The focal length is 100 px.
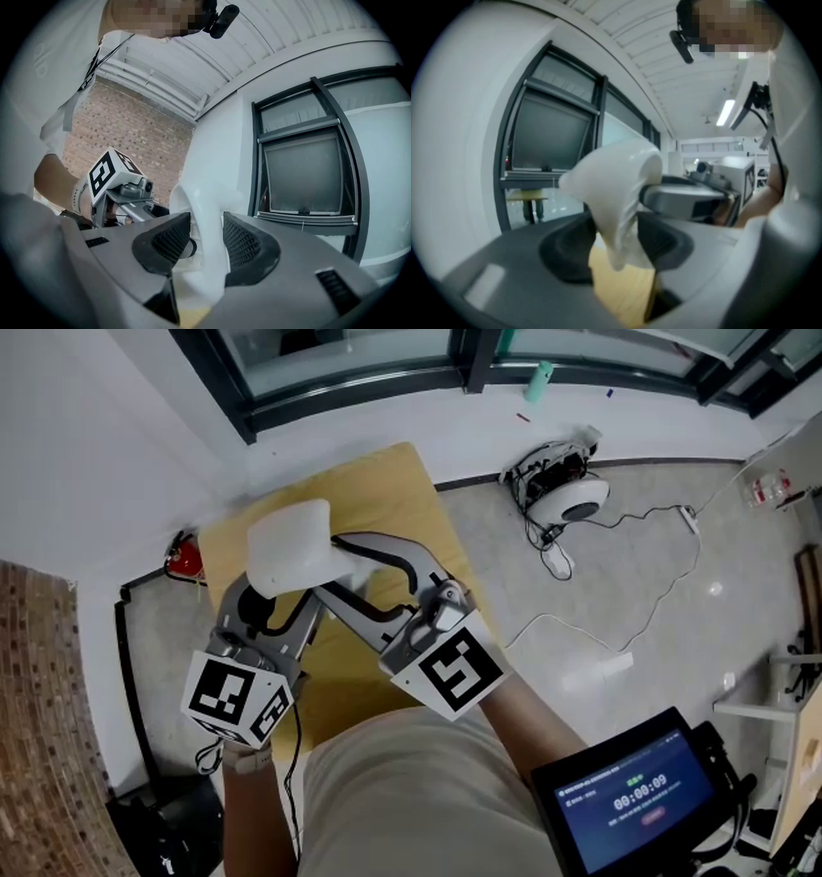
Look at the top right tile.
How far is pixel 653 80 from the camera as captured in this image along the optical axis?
145.0 cm

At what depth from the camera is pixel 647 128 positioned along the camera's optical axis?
2513 millimetres

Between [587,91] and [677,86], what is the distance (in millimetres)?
1763

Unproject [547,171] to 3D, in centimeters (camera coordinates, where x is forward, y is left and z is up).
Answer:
(92.8, 77.2, -7.8)

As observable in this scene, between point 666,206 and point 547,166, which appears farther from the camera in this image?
point 547,166

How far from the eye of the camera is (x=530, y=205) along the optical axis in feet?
3.801

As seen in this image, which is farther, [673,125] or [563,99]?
[673,125]

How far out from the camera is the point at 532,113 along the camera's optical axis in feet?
2.255

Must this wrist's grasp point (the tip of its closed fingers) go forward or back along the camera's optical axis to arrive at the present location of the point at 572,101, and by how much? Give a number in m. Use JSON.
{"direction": "forward", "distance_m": 0.714}

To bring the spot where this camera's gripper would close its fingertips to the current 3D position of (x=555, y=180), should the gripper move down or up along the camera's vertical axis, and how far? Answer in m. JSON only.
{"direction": "down", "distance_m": 0.081}

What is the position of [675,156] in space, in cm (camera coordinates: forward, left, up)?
(283.8, -189.6, 28.9)

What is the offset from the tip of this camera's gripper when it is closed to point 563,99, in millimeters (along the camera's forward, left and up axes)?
(679, 543, 703)

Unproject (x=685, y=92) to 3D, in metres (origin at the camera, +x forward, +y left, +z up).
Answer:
(1.550, -1.489, 1.583)

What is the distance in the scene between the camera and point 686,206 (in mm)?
77

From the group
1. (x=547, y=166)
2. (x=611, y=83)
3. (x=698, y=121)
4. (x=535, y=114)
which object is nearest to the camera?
(x=535, y=114)

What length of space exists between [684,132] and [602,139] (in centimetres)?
385.2

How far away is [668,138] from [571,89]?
317.2 cm

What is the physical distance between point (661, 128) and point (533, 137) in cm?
338.7

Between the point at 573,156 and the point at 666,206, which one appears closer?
the point at 666,206

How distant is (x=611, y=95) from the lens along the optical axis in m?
1.506

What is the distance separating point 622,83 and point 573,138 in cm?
125.2

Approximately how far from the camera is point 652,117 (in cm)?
239.4

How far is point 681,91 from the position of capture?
61.58 inches

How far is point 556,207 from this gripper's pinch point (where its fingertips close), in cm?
161.8

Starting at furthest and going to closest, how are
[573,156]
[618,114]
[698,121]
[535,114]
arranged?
1. [698,121]
2. [618,114]
3. [573,156]
4. [535,114]

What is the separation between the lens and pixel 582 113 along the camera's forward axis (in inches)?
41.20

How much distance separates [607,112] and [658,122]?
1.867 m
